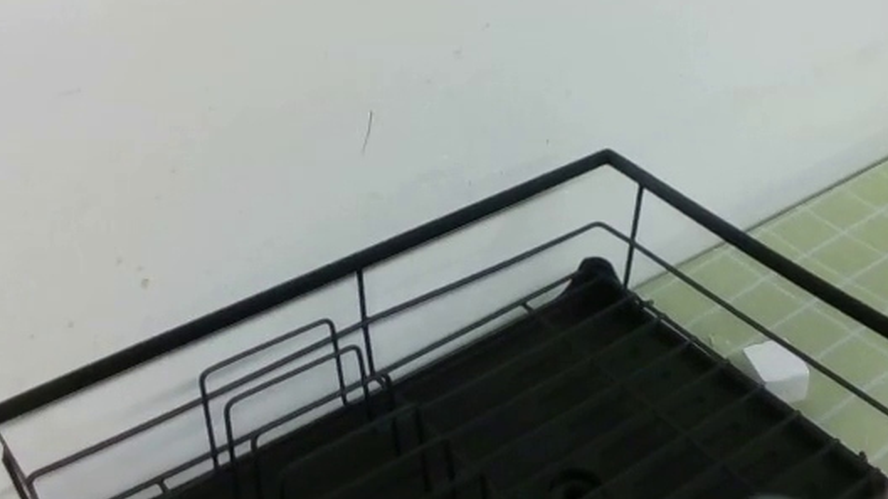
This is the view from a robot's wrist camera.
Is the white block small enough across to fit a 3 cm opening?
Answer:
nope
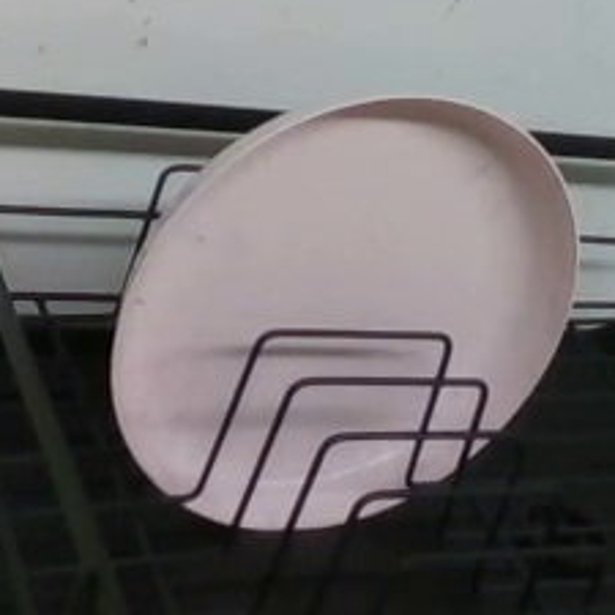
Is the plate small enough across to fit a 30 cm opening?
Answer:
yep
